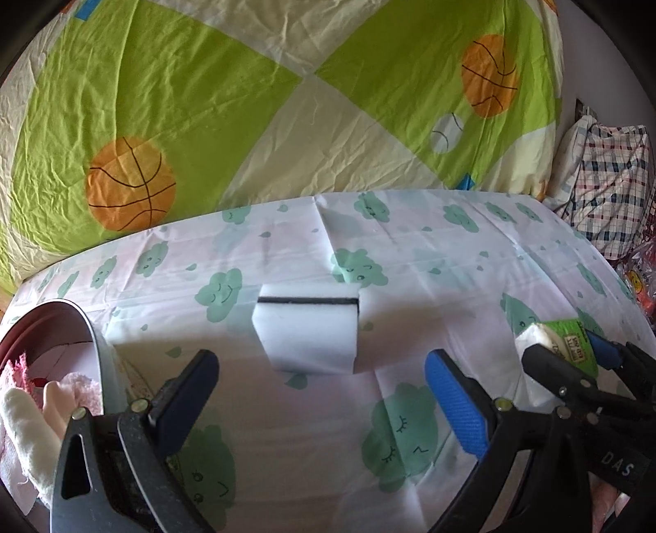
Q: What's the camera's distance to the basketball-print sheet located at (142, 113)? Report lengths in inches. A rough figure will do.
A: Along the camera's viewing axis, the basketball-print sheet located at (142, 113) is 7 in out.
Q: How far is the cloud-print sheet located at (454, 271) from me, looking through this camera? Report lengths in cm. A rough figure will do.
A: The cloud-print sheet located at (454, 271) appears at a camera distance of 22 cm.
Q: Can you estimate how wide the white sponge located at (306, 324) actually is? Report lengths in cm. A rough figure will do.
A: Edge to edge, the white sponge located at (306, 324) spans 5 cm.
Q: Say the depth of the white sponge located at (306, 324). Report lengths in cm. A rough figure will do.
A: The distance between the lens and the white sponge located at (306, 324) is 12 cm.
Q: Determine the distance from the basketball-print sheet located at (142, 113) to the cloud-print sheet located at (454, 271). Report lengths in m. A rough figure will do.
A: From the basketball-print sheet located at (142, 113) to the cloud-print sheet located at (454, 271) it is 0.37 m.
